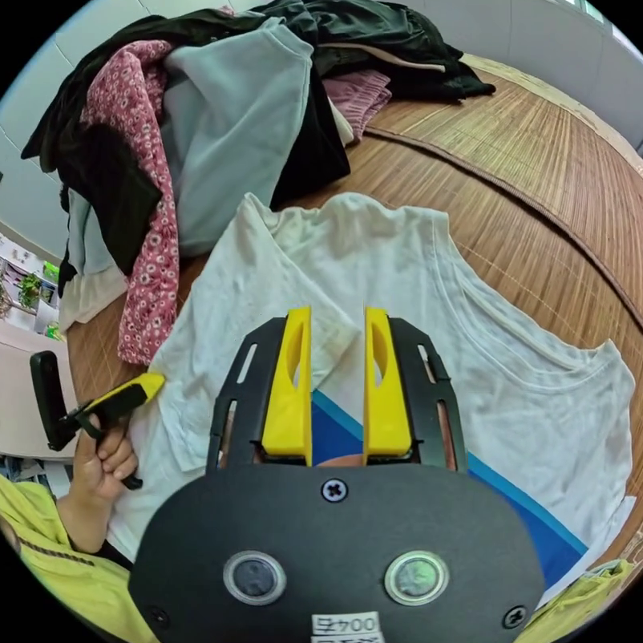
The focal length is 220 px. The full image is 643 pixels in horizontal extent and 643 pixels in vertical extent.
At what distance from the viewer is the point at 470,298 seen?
0.559ft

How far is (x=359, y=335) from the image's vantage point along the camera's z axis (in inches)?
7.49

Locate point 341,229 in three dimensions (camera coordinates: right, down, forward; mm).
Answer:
(20, -91, 210)

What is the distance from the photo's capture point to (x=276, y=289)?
22.1 cm

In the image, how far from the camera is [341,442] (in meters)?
0.17

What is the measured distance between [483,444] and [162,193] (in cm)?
41.1

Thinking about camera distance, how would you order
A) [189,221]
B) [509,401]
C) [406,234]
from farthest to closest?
[189,221], [406,234], [509,401]

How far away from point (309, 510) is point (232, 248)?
248mm

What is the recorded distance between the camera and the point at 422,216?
7.58 inches

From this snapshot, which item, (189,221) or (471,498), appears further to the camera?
(189,221)

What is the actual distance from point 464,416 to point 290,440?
159mm

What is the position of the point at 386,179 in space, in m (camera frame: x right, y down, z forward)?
(0.076, -0.172, 0.231)

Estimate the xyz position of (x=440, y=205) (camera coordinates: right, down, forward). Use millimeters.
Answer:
(129, -127, 203)

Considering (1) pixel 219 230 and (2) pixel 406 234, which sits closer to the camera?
(2) pixel 406 234

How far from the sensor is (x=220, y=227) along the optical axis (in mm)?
243

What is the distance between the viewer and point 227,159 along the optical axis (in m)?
0.20

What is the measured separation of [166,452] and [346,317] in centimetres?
27.3

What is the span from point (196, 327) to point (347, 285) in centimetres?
17.3

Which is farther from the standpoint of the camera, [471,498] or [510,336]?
[510,336]

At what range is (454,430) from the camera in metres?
0.06

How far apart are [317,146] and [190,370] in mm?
289

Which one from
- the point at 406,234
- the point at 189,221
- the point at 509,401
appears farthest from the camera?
the point at 189,221

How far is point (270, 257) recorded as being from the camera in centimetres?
22.6
